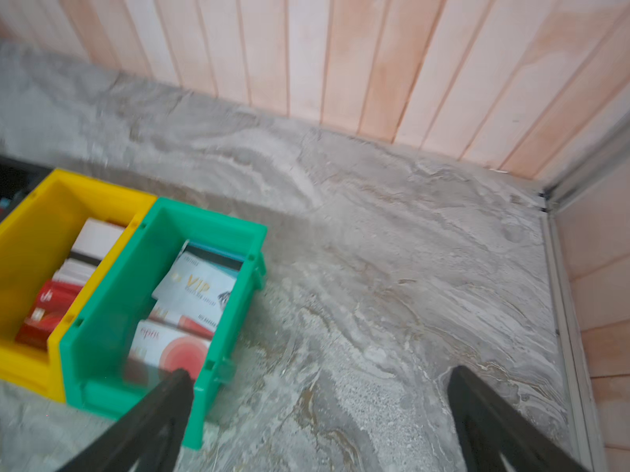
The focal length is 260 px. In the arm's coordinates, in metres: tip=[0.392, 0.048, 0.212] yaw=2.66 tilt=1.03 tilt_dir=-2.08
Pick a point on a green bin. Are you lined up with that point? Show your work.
Green bin: pixel (96, 343)
Going straight down, the gripper lands at: (310, 401)
Error right in the picture ~ -0.187 m
Error up in the picture ~ 0.036 m
Picture right, in the arm's axes = (cos(yaw), sin(yaw)) = (cos(2.66), sin(2.66)) = (-0.886, 0.463)
Picture up, in the arm's axes = (-sin(yaw), cos(yaw)) = (-0.463, -0.886)
Move = error right * picture right + error up * picture up = -0.187 * (-0.886, 0.463) + 0.036 * (-0.463, -0.886) = (0.149, -0.118) m
Goal = tip + move = (0.392, 0.048) + (0.149, -0.118) = (0.541, -0.070) m
Distance to move = sqrt(0.149**2 + (-0.118)**2) = 0.190 m
Lined up (within 0.02 m)? 0.190 >= 0.02, so no
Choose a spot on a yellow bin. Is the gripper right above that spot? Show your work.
Yellow bin: pixel (72, 197)
Going straight down, the gripper lands at: (310, 401)
Error right in the picture ~ -0.273 m
Error up in the picture ~ 0.177 m
Picture right, in the arm's axes = (cos(yaw), sin(yaw)) = (cos(2.66), sin(2.66)) = (-0.886, 0.463)
Picture up, in the arm's axes = (-sin(yaw), cos(yaw)) = (-0.463, -0.886)
Move = error right * picture right + error up * picture up = -0.273 * (-0.886, 0.463) + 0.177 * (-0.463, -0.886) = (0.160, -0.283) m
Goal = tip + move = (0.392, 0.048) + (0.160, -0.283) = (0.552, -0.235) m
Distance to move = sqrt(0.160**2 + (-0.283)**2) = 0.325 m
Lined up (within 0.02 m)? 0.325 >= 0.02, so no
